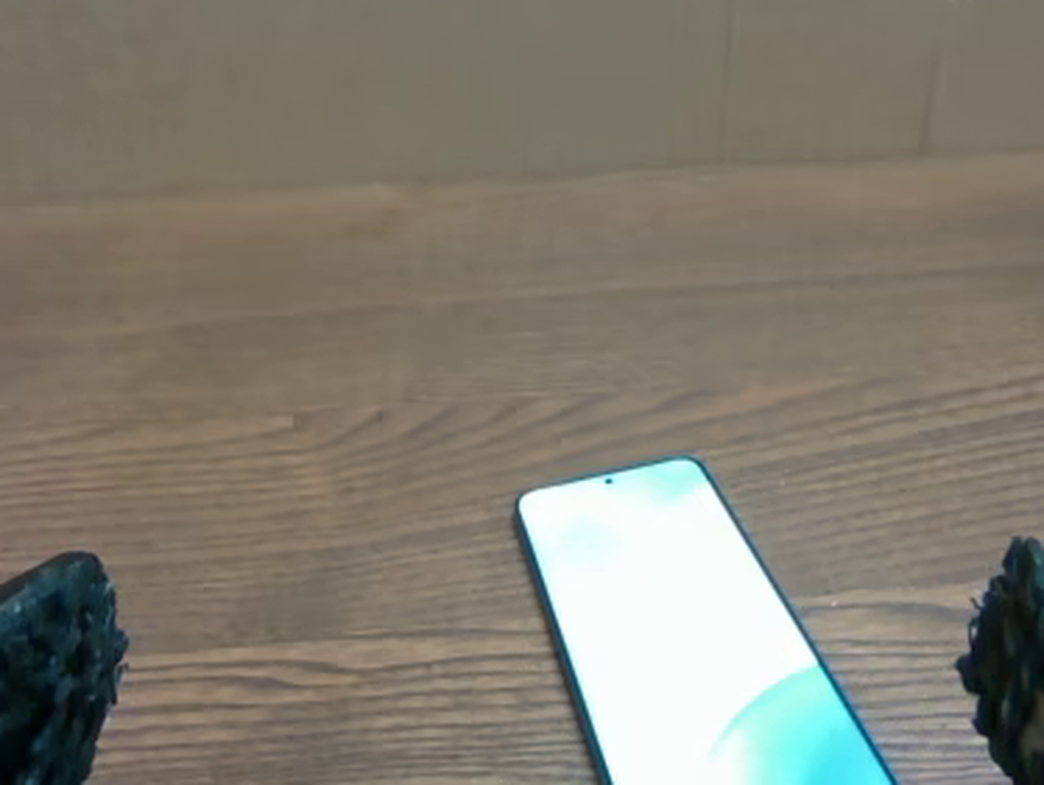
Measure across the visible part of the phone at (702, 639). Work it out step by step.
Physical span ~ 7.5 cm
Opposite edges: (569, 684), (792, 610)
Span in the image = sqrt((792 - 569)**2 + (684 - 610)**2) = 235 px
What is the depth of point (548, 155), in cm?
62.2
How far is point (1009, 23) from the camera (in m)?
0.605
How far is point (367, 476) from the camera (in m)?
0.365
